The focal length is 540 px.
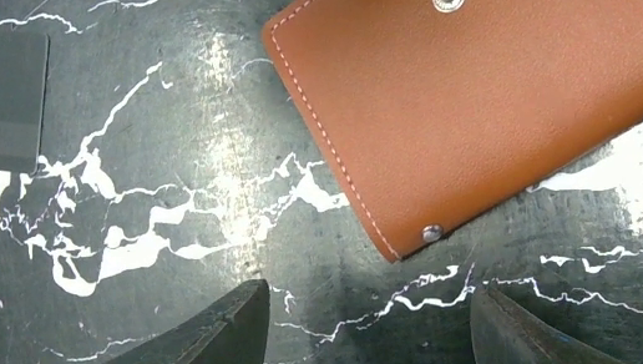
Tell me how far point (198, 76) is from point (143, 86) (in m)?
0.022

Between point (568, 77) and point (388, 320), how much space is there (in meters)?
0.087

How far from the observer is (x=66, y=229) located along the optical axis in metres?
0.210

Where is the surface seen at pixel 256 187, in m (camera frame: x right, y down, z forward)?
(-0.021, 0.002, 0.184)

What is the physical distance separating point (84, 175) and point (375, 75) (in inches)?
4.72

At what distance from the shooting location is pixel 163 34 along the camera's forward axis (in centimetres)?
20.1

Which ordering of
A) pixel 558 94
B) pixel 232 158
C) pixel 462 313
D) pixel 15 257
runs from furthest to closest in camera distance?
1. pixel 15 257
2. pixel 232 158
3. pixel 462 313
4. pixel 558 94

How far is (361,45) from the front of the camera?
15.5 centimetres

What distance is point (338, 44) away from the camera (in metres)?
0.157

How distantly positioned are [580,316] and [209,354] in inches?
4.16

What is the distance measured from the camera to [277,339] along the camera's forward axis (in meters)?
0.177

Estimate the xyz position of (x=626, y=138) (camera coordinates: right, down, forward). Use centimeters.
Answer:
(8.6, -1.2, 14.5)

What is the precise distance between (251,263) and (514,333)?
10.3cm

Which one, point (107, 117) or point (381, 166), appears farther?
point (107, 117)

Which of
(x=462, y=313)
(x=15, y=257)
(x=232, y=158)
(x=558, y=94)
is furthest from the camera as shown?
(x=15, y=257)

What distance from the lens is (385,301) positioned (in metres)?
0.165

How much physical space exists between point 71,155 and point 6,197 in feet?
0.114

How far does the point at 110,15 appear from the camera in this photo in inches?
8.24

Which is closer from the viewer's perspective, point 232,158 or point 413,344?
point 413,344

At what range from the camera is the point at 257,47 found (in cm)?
18.7

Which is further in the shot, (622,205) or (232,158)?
(232,158)

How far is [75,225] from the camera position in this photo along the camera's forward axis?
20.9cm

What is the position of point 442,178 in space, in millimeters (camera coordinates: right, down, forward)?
(33, -1, 146)
